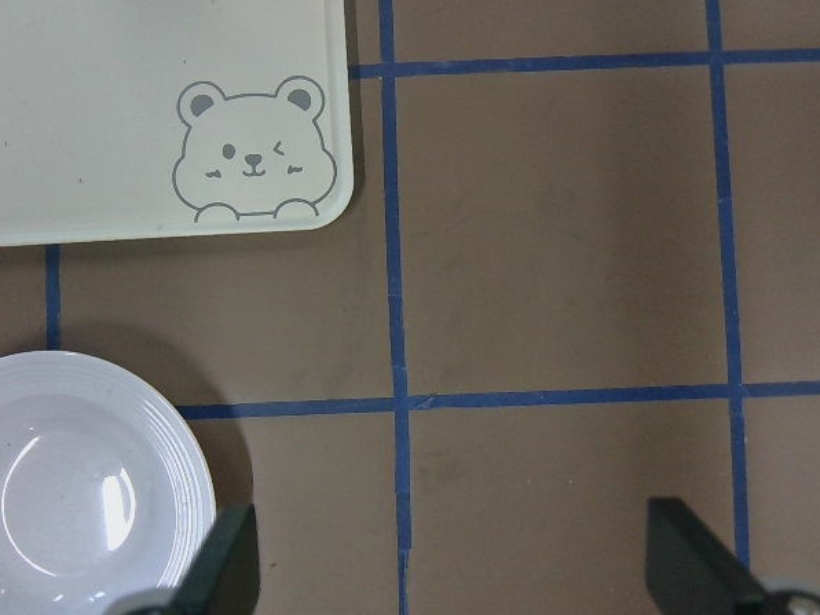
Fingertips to the plate near 87,494: how far? Measure in cm.
Answer:
38.2 centimetres.
